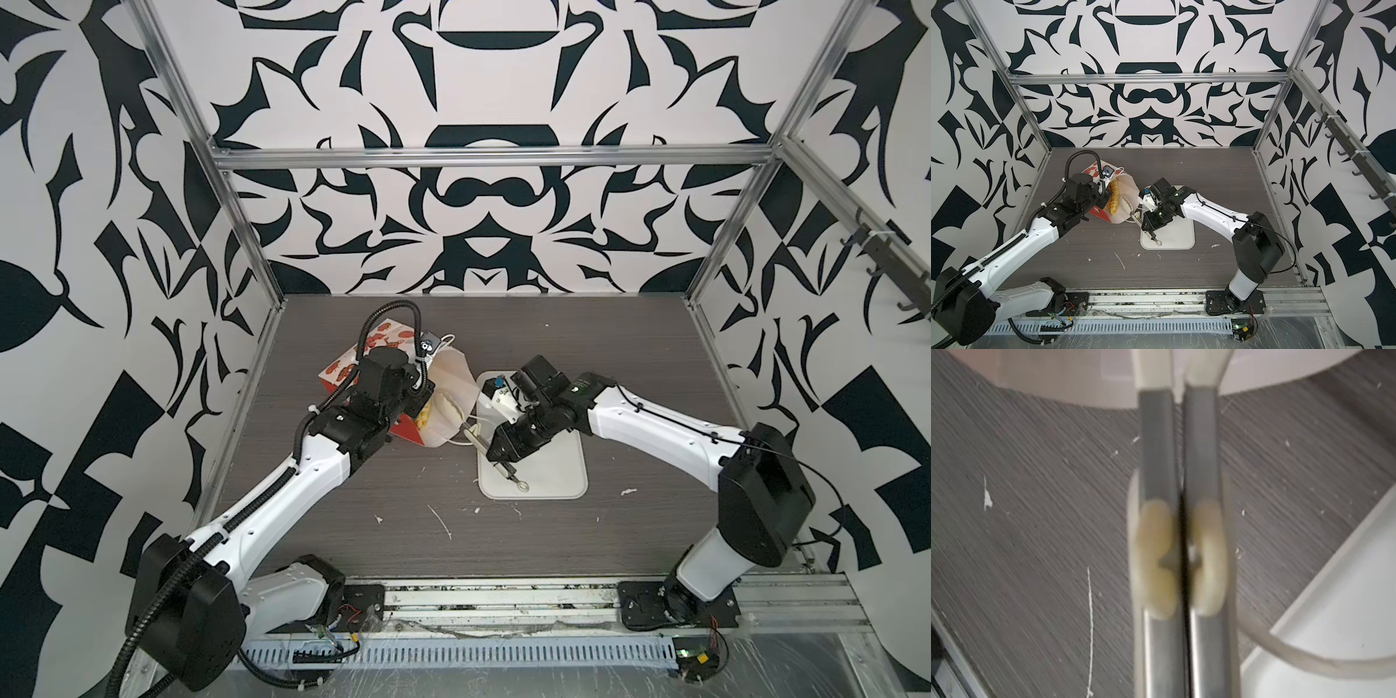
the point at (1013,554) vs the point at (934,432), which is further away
point at (934,432)
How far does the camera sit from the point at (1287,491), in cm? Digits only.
18.5
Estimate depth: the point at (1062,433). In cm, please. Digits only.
26.0
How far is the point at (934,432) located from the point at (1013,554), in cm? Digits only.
11.2
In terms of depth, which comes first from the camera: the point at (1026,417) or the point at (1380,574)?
point at (1380,574)
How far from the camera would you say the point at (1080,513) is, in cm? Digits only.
25.3
